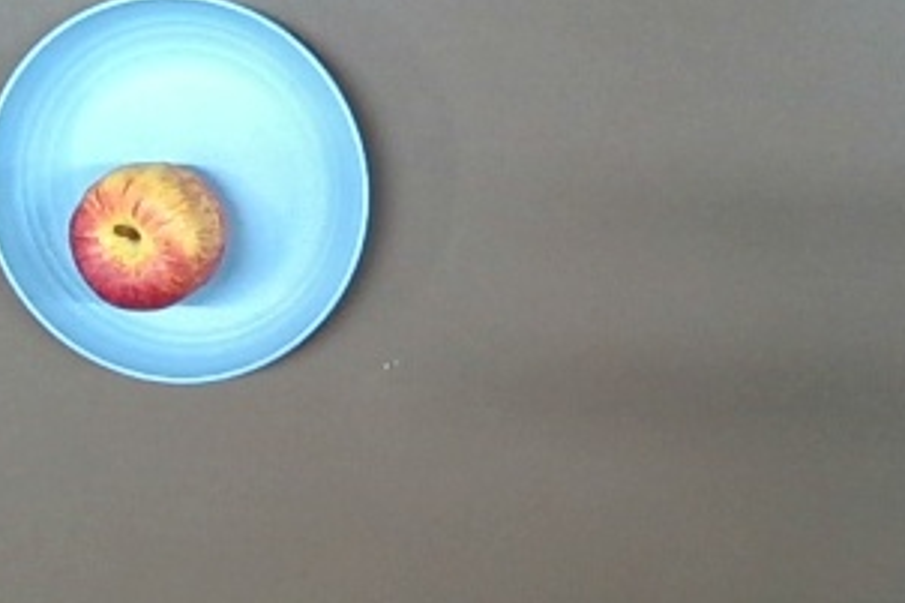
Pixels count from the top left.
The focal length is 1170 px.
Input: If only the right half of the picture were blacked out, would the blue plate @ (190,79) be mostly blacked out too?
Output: No.
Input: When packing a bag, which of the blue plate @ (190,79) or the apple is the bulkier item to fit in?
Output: The blue plate.
